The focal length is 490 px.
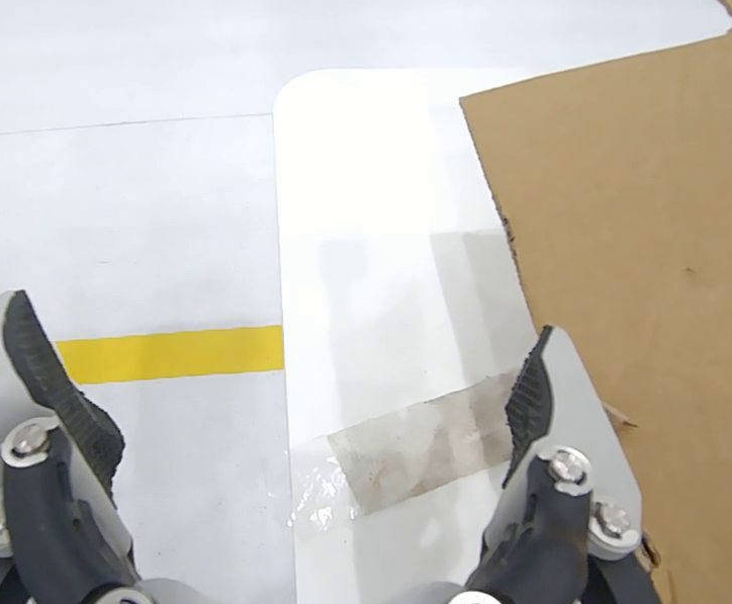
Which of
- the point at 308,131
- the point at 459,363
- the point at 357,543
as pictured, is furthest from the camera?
the point at 308,131

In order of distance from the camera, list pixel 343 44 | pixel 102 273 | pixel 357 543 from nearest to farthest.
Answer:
pixel 357 543 → pixel 102 273 → pixel 343 44

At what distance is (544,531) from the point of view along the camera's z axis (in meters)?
0.078

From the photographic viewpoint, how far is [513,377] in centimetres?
30.8

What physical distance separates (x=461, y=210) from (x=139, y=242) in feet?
2.883

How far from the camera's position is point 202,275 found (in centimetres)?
100.6

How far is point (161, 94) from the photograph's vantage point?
1.211m

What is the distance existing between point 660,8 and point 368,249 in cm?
181.0

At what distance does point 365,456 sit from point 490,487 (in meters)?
0.073

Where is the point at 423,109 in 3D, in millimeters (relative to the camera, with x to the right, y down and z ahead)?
(45, -154, 397)

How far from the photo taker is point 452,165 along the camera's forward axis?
0.375 meters

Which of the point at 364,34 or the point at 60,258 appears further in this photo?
the point at 364,34

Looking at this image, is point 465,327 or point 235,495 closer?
point 465,327

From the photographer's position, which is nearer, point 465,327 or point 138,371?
point 465,327

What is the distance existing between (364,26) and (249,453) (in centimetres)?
122.3

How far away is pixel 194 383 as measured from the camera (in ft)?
2.972

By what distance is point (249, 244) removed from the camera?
105.4cm

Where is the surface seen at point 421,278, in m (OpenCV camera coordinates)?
(0.036, -0.015, 0.329)

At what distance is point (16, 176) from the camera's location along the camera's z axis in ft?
3.460

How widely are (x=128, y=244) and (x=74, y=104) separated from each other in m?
0.481

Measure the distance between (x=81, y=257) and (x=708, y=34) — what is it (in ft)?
6.273

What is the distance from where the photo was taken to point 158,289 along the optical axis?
3.218 feet

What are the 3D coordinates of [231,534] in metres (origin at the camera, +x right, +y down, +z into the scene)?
(-0.231, 0.403, 0.804)
